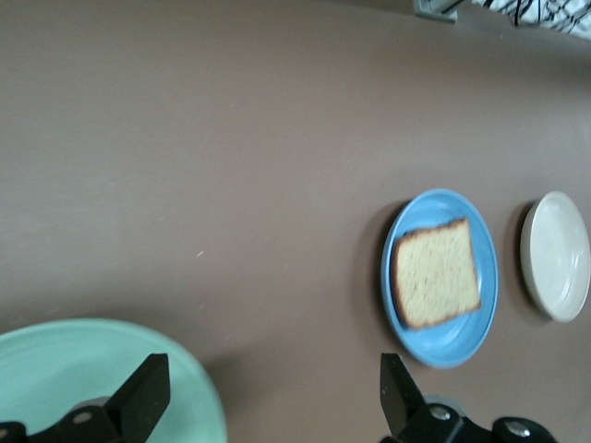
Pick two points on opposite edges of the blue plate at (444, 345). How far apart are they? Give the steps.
Actual size ≈ 20.1 cm
Edge pixels: (439, 189), (439, 367)
Size in the image = 367 - 189 = 178 px
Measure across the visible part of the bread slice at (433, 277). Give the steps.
Actual size ≈ 10.5 cm
Edge pixels: (426, 229), (440, 322)
Size in the image = √((440 - 426)² + (322 - 229)²) = 94 px
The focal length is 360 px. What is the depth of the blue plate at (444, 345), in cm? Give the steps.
Depth = focal length · actual size / size in the image = 360 · 20.1 / 178 = 40.7 cm
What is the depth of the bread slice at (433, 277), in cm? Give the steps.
Depth = focal length · actual size / size in the image = 360 · 10.5 / 94 = 40.2 cm
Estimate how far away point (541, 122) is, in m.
0.614
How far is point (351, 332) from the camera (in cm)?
35.9
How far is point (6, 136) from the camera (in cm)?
22.9
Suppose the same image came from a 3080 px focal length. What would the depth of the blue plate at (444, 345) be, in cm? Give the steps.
Depth = focal length · actual size / size in the image = 3080 · 20.1 / 178 = 347.8 cm
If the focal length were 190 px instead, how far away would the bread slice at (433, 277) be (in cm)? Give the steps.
Depth = focal length · actual size / size in the image = 190 · 10.5 / 94 = 21.2 cm
